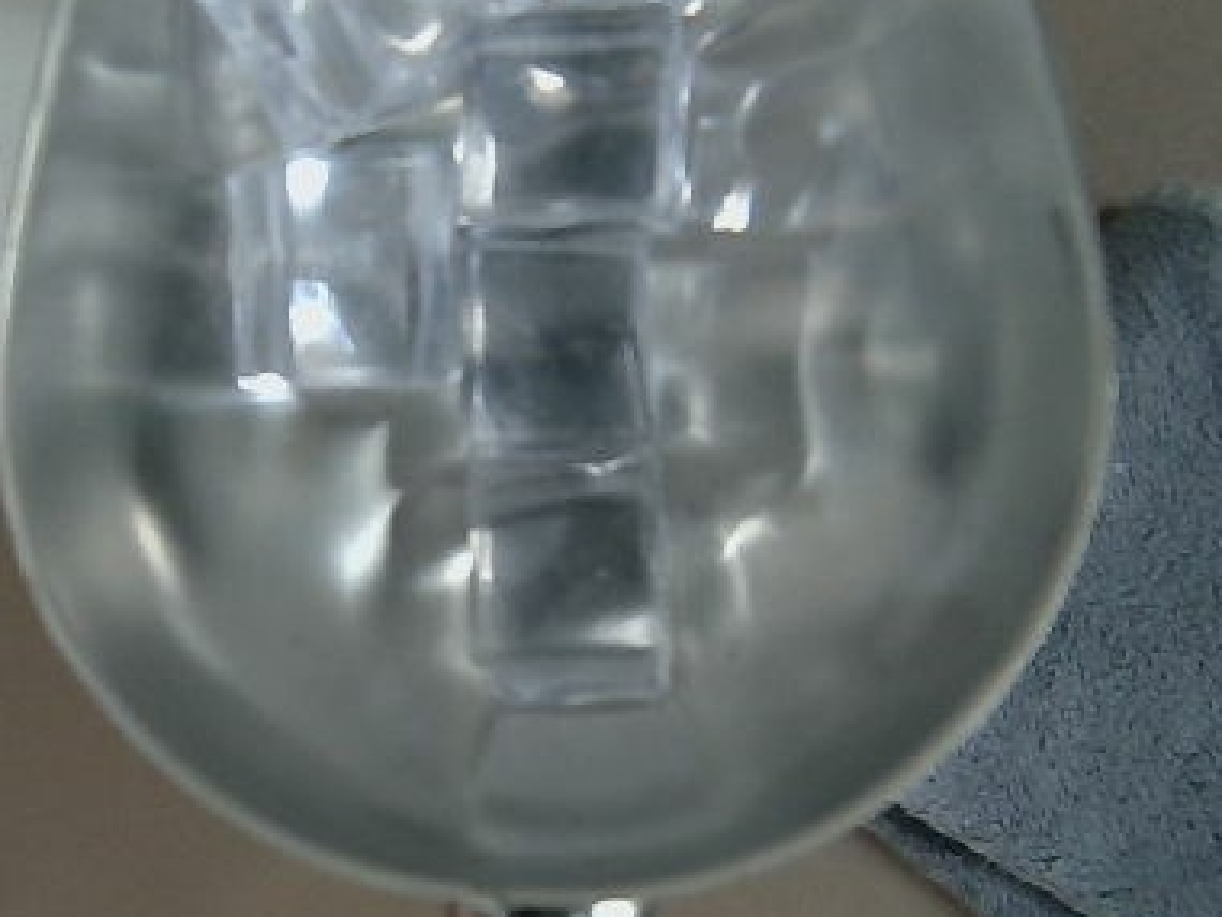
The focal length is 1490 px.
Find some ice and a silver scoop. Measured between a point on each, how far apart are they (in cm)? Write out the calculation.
Ice: at (342, 233), depth ≈ 13.0 cm
Silver scoop: at (265, 571), depth ≈ 12.8 cm
Gap across the image ≈ 3.0 cm
Depth gap = 13.0 - 12.8 = 0.2 cm
Total distance = sqrt(gap across the image^2 + depth gap^2) = sqrt(3.0^2 + 0.2^2) = 3.0 cm
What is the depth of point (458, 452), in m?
0.121
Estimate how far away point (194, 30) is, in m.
0.136
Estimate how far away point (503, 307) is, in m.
0.122
